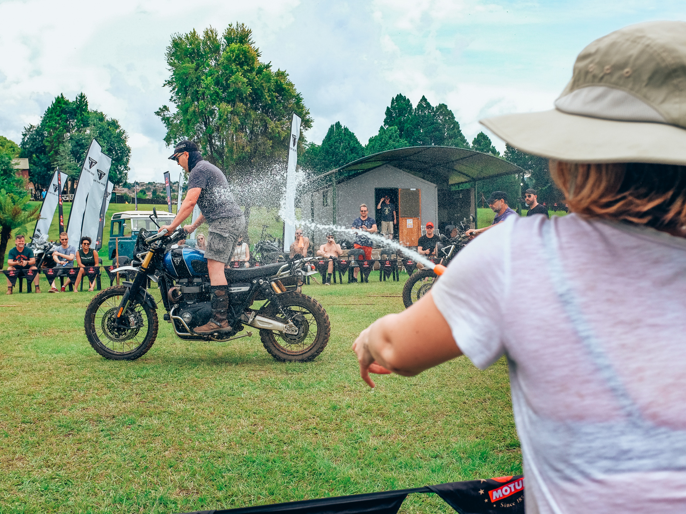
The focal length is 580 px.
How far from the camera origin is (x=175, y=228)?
19.0 feet

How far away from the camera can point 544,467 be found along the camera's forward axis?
35.1 inches

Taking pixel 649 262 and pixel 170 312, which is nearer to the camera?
pixel 649 262

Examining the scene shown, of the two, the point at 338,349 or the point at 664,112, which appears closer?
the point at 664,112

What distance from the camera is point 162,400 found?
15.1 feet

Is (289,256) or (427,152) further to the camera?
(427,152)

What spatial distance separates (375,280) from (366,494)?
48.3 feet

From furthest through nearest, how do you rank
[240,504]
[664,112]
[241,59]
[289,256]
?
1. [241,59]
2. [289,256]
3. [240,504]
4. [664,112]

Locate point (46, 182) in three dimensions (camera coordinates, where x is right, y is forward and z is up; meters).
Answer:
(-39.66, 77.96, 9.93)

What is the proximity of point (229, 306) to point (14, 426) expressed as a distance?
2.18 meters

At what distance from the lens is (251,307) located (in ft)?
20.6

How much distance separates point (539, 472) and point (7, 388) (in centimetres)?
524

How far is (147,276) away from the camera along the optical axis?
5891 millimetres

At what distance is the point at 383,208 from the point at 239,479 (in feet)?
74.5

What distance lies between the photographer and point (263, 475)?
10.3ft

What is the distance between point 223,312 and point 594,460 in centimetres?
508

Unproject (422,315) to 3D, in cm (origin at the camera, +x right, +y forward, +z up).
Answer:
(12, 91, -9)

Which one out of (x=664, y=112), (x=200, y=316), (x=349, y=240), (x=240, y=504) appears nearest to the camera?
(x=664, y=112)

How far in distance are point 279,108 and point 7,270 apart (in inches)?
1273

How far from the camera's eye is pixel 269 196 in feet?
131

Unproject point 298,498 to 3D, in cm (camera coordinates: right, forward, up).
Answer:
(-22, 286, -119)

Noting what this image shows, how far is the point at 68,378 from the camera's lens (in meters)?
5.30

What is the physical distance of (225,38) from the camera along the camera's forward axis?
147ft
